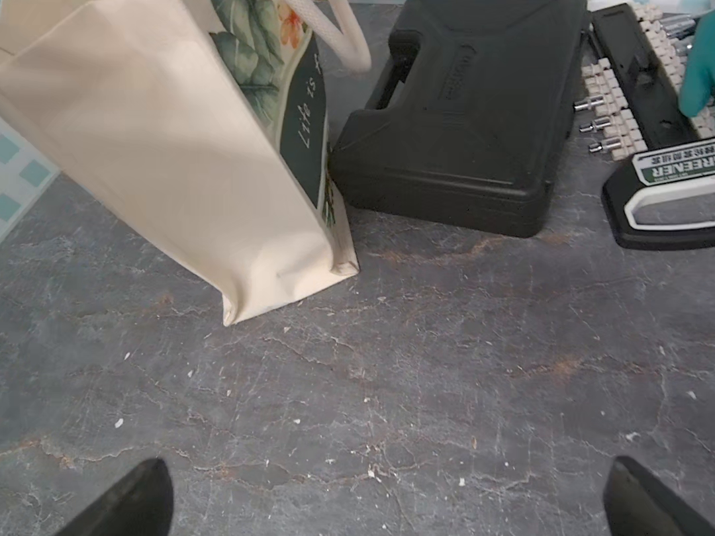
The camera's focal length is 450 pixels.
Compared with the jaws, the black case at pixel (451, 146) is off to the right.
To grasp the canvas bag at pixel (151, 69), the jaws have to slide left.
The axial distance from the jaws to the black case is 11.7 inches.
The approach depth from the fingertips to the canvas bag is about 8.0 inches.
